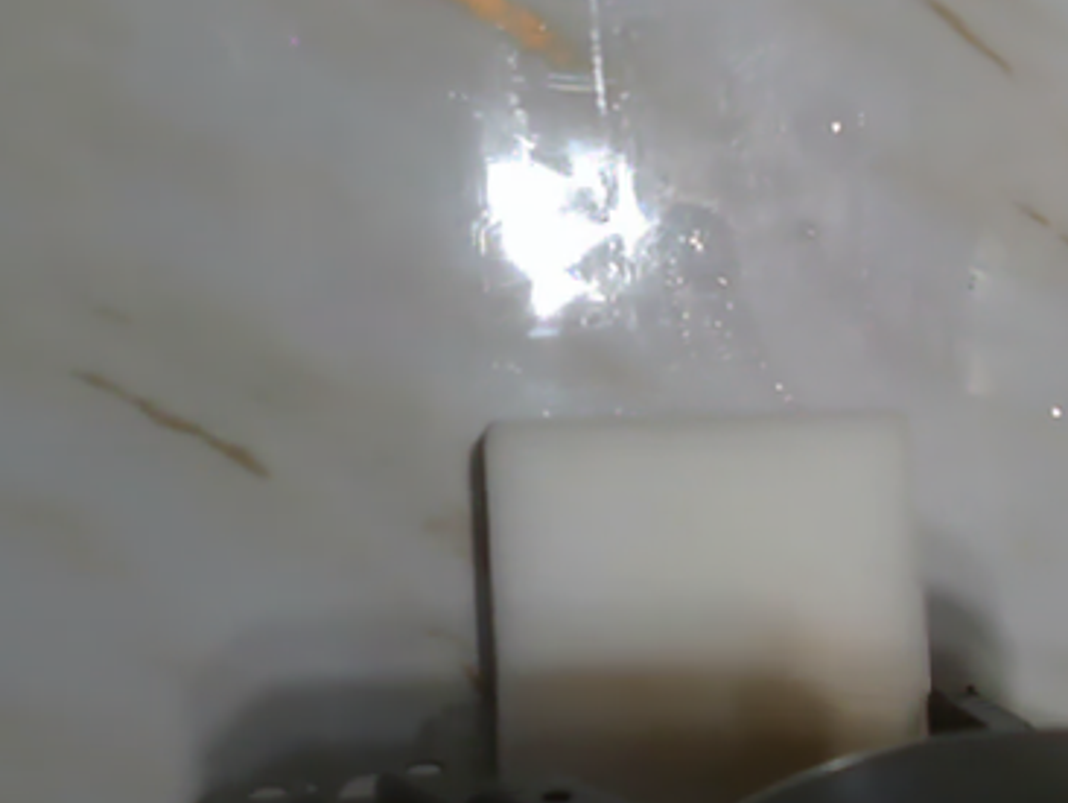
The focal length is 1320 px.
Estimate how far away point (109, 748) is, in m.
0.233
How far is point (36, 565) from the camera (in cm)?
23.4
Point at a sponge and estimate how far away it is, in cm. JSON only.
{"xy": [707, 600], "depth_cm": 20.8}
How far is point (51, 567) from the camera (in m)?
0.234
